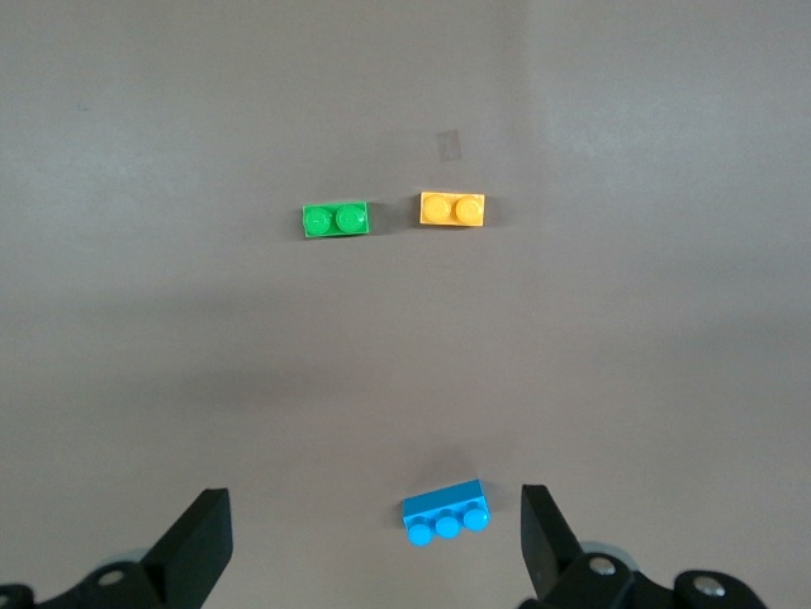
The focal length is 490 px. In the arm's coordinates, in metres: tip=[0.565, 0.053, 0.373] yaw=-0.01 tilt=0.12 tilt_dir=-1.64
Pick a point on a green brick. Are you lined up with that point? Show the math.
Green brick: pixel (333, 218)
Where the gripper would land: (402, 295)
Offset right in the picture ~ -0.063 m
Offset up in the picture ~ 0.084 m
Picture right, in the arm's axes = (cos(yaw), sin(yaw)) = (cos(-0.01), sin(-0.01)) = (1.000, -0.010)
Picture up, in the arm's axes = (-sin(yaw), cos(yaw)) = (0.010, 1.000)
Move = offset right * picture right + offset up * picture up = -0.063 * (1.000, -0.010) + 0.084 * (0.010, 1.000) = (-0.062, 0.085) m
Goal = tip + move = (0.565, 0.053) + (-0.062, 0.085) = (0.503, 0.138) m
Length of the move = sqrt((-0.062)**2 + 0.085**2) = 0.105 m
Lined up (within 0.02 m)? 0.105 >= 0.02, so no
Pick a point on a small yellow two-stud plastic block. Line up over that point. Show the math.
Small yellow two-stud plastic block: pixel (440, 208)
Where the gripper would land: (402, 295)
Offset right in the picture ~ 0.040 m
Offset up in the picture ~ 0.092 m
Picture right, in the arm's axes = (cos(yaw), sin(yaw)) = (cos(-0.01), sin(-0.01)) = (1.000, -0.010)
Picture up, in the arm's axes = (-sin(yaw), cos(yaw)) = (0.010, 1.000)
Move = offset right * picture right + offset up * picture up = 0.040 * (1.000, -0.010) + 0.092 * (0.010, 1.000) = (0.041, 0.092) m
Goal = tip + move = (0.565, 0.053) + (0.041, 0.092) = (0.606, 0.145) m
Length of the move = sqrt(0.041**2 + 0.092**2) = 0.101 m
Already lined up (within 0.02 m)? 0.101 >= 0.02, so no
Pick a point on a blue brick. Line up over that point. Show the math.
Blue brick: pixel (440, 513)
Where the gripper would land: (402, 295)
Offset right in the picture ~ 0.036 m
Offset up in the picture ~ -0.237 m
Picture right, in the arm's axes = (cos(yaw), sin(yaw)) = (cos(-0.01), sin(-0.01)) = (1.000, -0.010)
Picture up, in the arm's axes = (-sin(yaw), cos(yaw)) = (0.010, 1.000)
Move = offset right * picture right + offset up * picture up = 0.036 * (1.000, -0.010) + (-0.237) * (0.010, 1.000) = (0.034, -0.237) m
Goal = tip + move = (0.565, 0.053) + (0.034, -0.237) = (0.599, -0.184) m
Length of the move = sqrt(0.034**2 + (-0.237)**2) = 0.239 m
Already lined up (within 0.02 m)? 0.239 >= 0.02, so no
